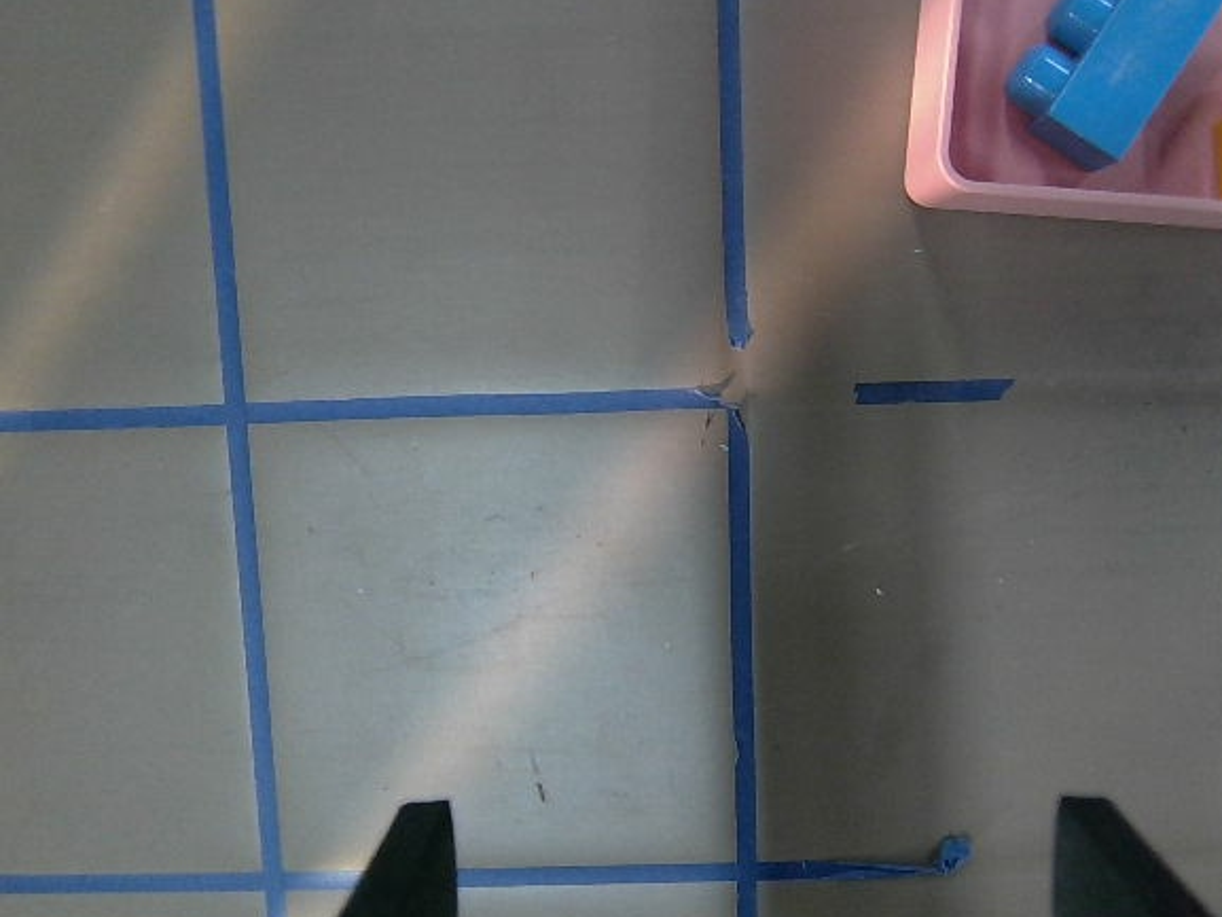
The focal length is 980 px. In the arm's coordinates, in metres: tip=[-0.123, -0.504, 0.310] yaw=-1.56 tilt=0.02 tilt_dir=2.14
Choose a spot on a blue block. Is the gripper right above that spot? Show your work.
Blue block: at (1127, 28)
Going straight down, the gripper lands at: (719, 500)
Gap right in the image ≈ 0.172 m
Gap up in the image ≈ 0.206 m
Image right, in the arm's axes = (cos(yaw), sin(yaw)) = (cos(-1.56), sin(-1.56)) = (0.011, -1.000)
Image up, in the arm's axes = (-sin(yaw), cos(yaw)) = (1.000, 0.011)
Move = gap right × image right + gap up × image up = 0.172 × (0.011, -1.000) + 0.206 × (1.000, 0.011) = (0.208, -0.170) m
New position = tip + move = (-0.123, -0.504) + (0.208, -0.170) = (0.085, -0.674) m
Distance to move = √(0.208² + (-0.170)²) = 0.269 m
Lined up (within 0.02 m)? 0.269 ≥ 0.02, so no
